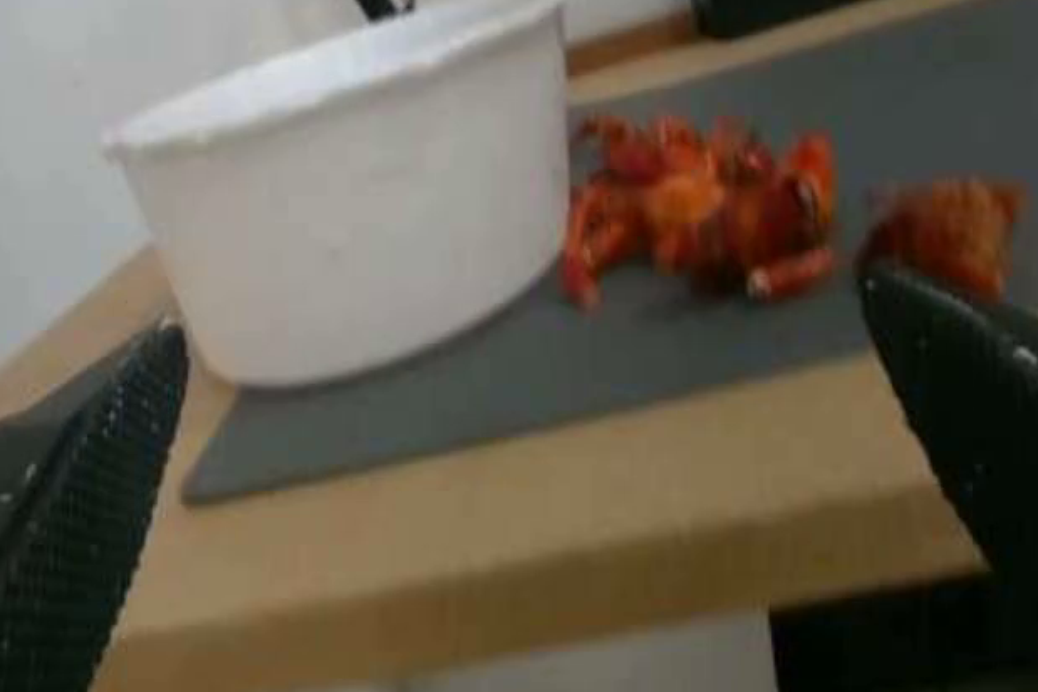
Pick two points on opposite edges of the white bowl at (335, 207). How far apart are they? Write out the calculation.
True span ~ 17.3 cm
Edge pixels: (166, 267), (565, 128)
Apparent span = sqrt((565 - 166)**2 + (267 - 128)**2) = 423 px
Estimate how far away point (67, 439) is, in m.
0.09
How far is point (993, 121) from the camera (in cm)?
37.2
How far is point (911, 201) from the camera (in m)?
0.26
